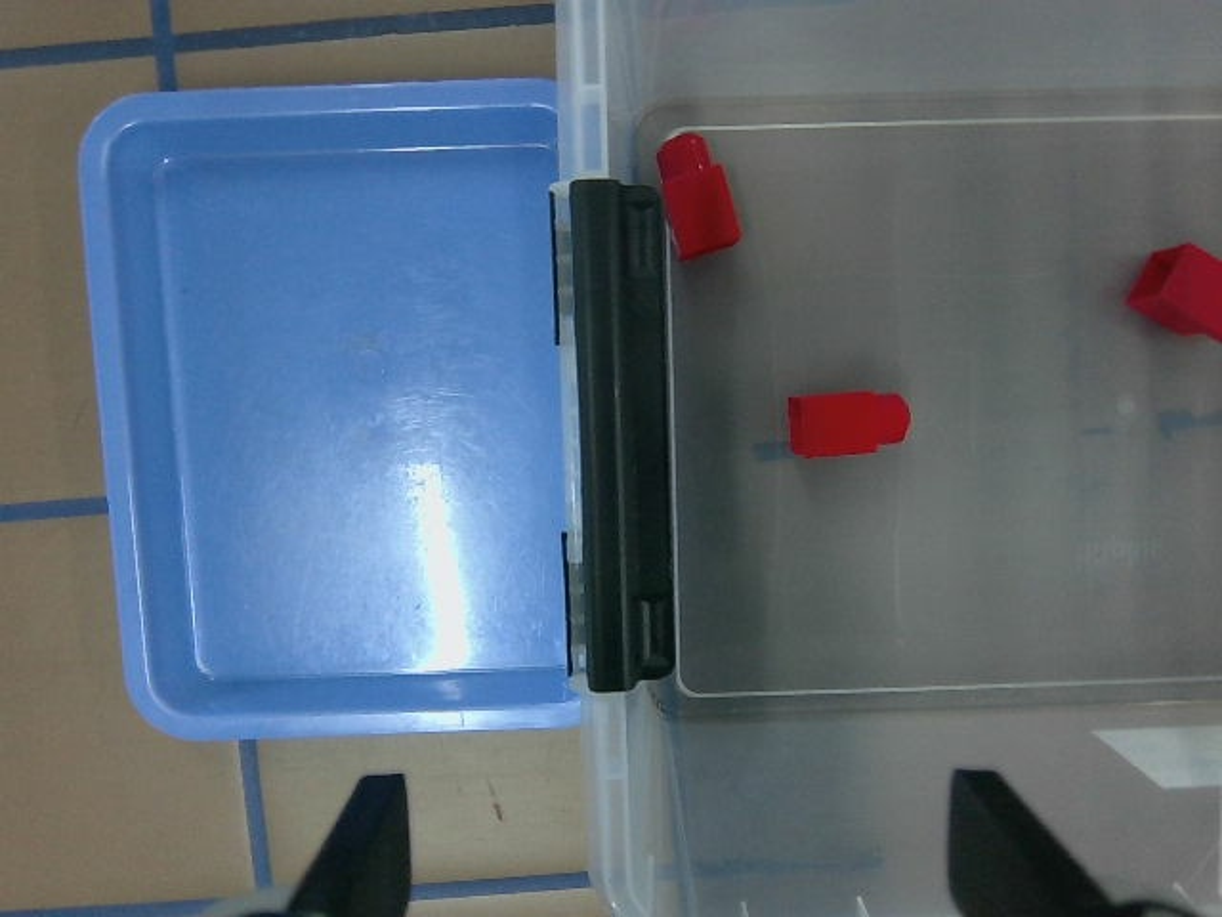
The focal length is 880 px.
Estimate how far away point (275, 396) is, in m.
0.480
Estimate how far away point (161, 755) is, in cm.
50.0
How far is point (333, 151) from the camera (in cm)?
46.7
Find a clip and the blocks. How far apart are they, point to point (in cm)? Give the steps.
Clip: at (621, 430), depth ≈ 30.9 cm
Blocks: at (850, 423), depth ≈ 44.7 cm
Gap in the image plane ≈ 11.6 cm
Depth gap = 44.7 - 30.9 = 13.8 cm
Distance = sqrt(gap in the image plane^2 + depth gap^2) = sqrt(11.6^2 + 13.8^2) = 18.0 cm
